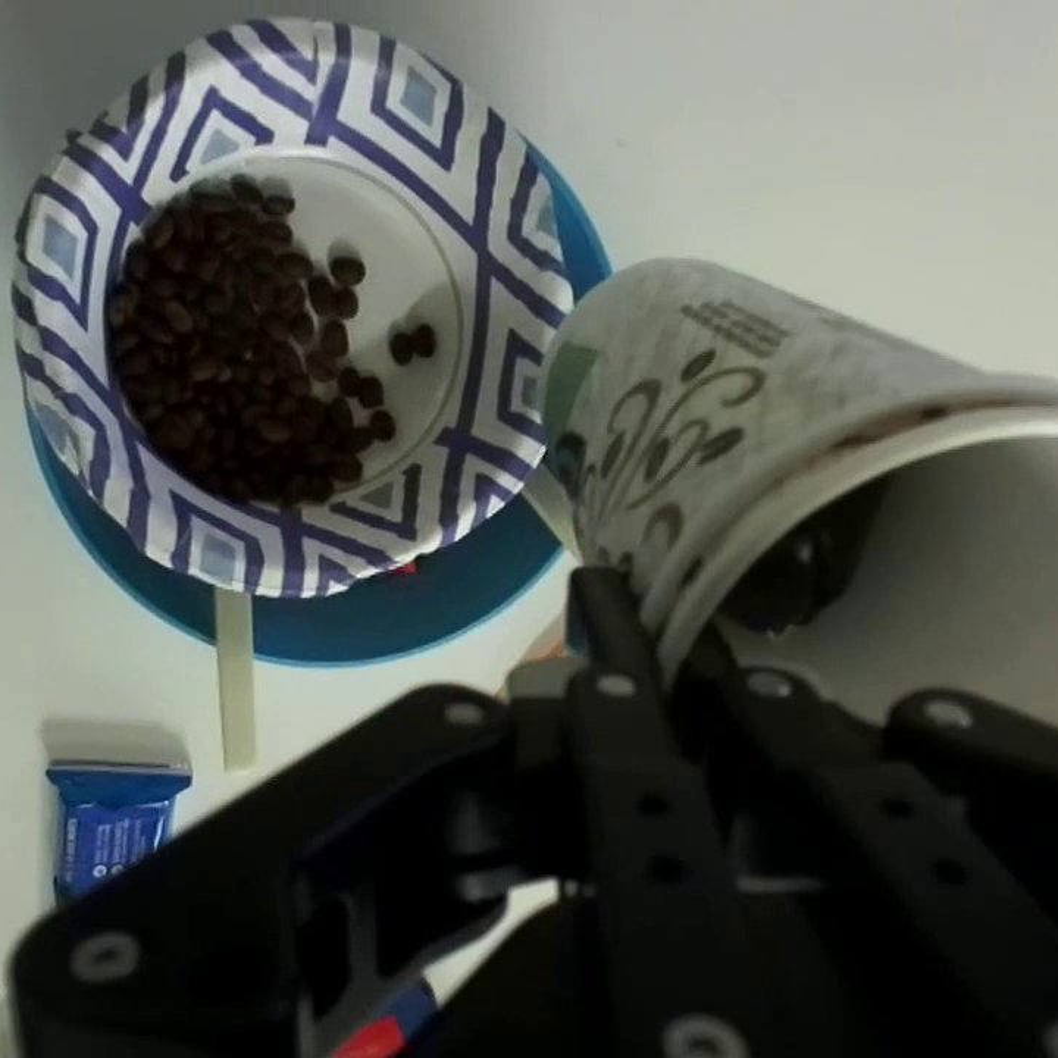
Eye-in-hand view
(1) need width of the patterned bowl near column 306, row 105
I need it in meters. Tell me briefly.
Solution: I'd put it at 0.151 m.
(2) I want to know how far the blue bowl near column 475, row 575 is from the camera. I need it in meters. Tell me briefly.
Solution: It's about 0.354 m away.
(3) Would you say the patterned bowl near column 306, row 105 or the cup is farther from the camera? Tell me briefly.
Solution: Farther: the patterned bowl
